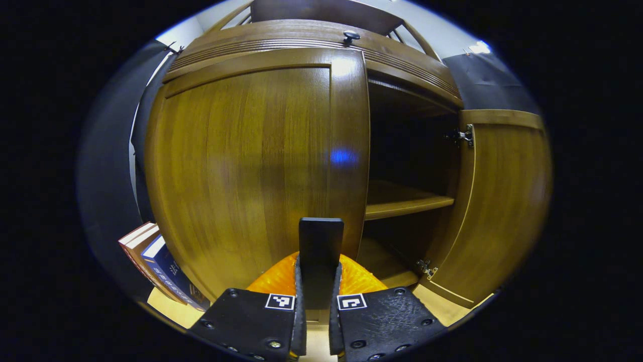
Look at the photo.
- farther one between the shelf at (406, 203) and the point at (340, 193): the shelf at (406, 203)
